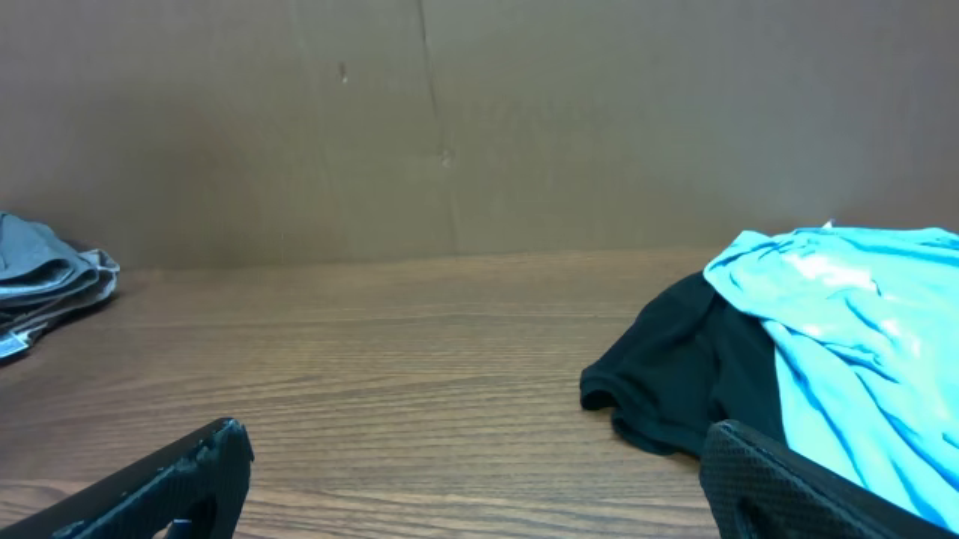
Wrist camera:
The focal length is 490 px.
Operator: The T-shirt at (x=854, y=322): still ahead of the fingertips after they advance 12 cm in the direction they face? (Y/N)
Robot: Y
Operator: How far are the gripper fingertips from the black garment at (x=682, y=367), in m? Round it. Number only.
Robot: 0.32
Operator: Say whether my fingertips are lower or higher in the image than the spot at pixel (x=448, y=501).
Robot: higher
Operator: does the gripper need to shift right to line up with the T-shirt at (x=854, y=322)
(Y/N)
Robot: Y
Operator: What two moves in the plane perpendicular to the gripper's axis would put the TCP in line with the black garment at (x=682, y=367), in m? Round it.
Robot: 0.16 to the right; 0.15 down
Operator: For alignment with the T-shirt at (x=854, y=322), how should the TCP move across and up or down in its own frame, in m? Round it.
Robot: 0.29 to the right; 0.12 down
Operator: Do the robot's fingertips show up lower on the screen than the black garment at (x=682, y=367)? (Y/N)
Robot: Y
